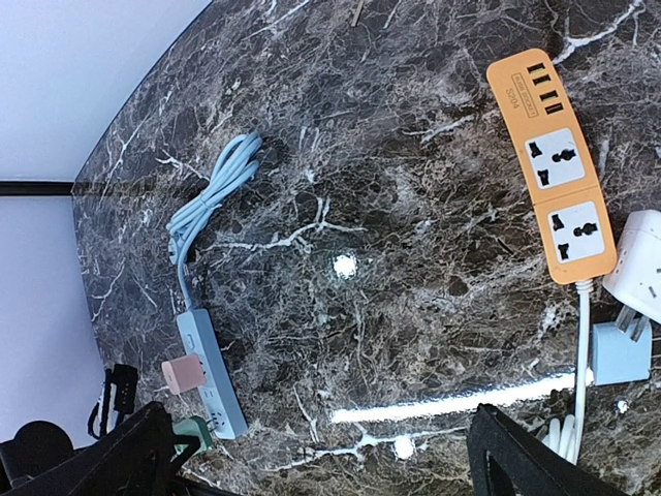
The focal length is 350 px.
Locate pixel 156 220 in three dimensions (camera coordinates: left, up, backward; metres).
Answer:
(0.250, 0.043, -0.498)

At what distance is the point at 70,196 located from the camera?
0.803 metres

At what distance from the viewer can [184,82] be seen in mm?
447

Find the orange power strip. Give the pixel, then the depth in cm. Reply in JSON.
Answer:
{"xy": [547, 155], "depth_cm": 19.2}

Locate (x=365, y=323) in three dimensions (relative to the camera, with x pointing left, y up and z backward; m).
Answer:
(-0.040, -0.067, -0.312)

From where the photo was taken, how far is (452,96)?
25.3 cm

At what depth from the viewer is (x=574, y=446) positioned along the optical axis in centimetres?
18.0

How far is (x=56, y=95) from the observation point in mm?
487

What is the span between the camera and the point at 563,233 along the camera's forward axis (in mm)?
191

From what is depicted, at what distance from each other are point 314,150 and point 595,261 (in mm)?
258

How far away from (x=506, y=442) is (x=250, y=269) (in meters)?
0.341

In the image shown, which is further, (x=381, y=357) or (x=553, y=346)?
(x=381, y=357)

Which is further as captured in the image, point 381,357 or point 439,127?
point 381,357

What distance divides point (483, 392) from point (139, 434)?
10.29 inches

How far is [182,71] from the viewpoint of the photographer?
1.479 feet

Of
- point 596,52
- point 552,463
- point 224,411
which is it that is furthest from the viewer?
point 224,411

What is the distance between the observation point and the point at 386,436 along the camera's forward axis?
304 millimetres

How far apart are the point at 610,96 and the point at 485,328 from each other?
0.670 ft
